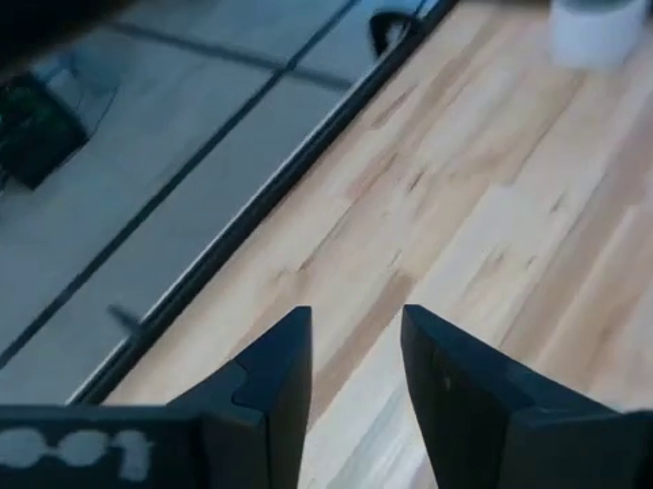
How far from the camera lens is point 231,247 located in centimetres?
56.1

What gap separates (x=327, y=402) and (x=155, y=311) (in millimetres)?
243

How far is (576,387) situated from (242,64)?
2.580 meters

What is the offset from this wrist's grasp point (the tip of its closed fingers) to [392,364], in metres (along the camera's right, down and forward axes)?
(0.054, 0.096, 0.314)

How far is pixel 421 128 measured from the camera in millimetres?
586

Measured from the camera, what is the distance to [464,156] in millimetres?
538

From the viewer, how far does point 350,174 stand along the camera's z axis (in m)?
0.579

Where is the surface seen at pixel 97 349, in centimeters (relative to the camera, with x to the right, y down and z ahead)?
(-90.8, 41.8, 171.9)

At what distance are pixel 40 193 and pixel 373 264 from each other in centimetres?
263.6

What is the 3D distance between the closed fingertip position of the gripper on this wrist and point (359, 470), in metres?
0.324

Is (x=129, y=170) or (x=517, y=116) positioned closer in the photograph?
(x=517, y=116)

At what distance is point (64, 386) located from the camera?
166.9cm

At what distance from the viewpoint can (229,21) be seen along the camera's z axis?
114.32 inches

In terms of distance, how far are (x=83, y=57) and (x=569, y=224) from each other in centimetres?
348.0

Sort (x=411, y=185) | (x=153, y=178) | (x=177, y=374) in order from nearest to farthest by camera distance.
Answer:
(x=177, y=374) → (x=411, y=185) → (x=153, y=178)

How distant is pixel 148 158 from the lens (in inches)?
91.81

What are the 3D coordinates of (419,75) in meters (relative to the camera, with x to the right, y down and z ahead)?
(0.136, -0.248, 0.647)

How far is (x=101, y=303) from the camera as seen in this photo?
6.085 feet

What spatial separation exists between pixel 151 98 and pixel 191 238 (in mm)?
1240

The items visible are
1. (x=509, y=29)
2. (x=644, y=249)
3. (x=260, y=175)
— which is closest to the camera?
(x=644, y=249)

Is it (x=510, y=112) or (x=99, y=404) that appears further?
(x=510, y=112)

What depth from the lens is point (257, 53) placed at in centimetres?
258.1

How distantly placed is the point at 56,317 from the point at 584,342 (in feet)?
6.808

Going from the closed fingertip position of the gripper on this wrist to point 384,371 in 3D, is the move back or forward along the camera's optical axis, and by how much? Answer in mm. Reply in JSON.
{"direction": "forward", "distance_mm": 313}

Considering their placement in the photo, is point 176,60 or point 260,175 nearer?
point 260,175

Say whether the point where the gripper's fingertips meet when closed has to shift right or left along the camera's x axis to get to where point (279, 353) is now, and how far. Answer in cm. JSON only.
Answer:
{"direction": "left", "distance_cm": 1.7}

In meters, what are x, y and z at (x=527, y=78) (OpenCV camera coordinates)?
(0.263, -0.218, 0.579)
